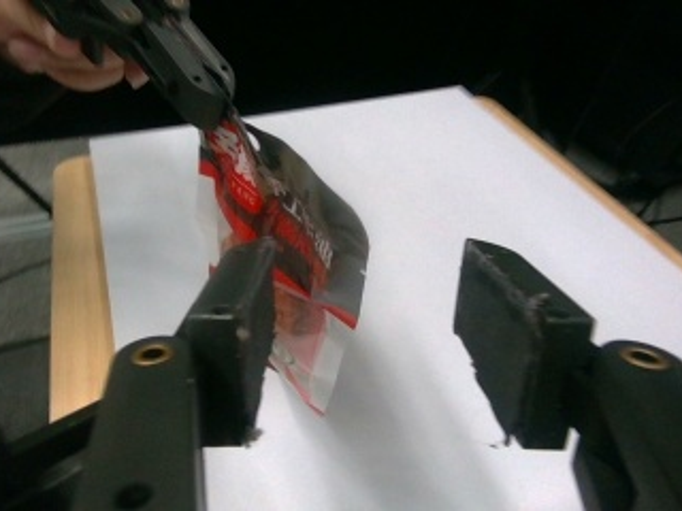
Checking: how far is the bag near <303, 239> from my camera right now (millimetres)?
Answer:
179
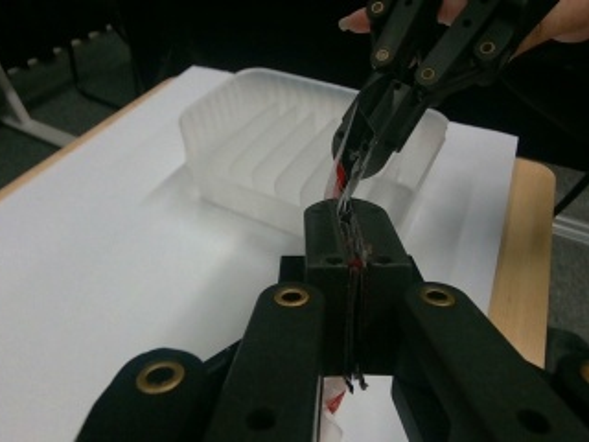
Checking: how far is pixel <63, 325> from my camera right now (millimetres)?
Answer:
332
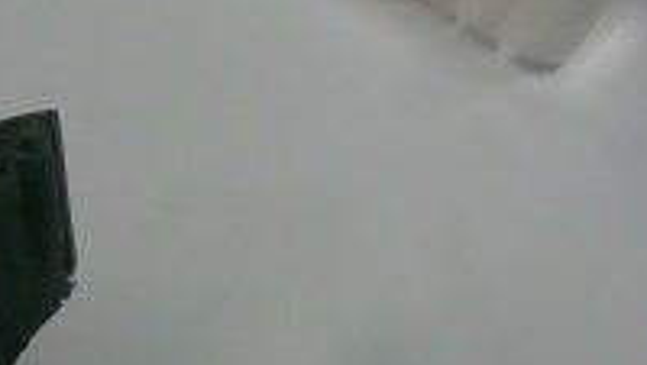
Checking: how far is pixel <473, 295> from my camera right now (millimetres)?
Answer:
244
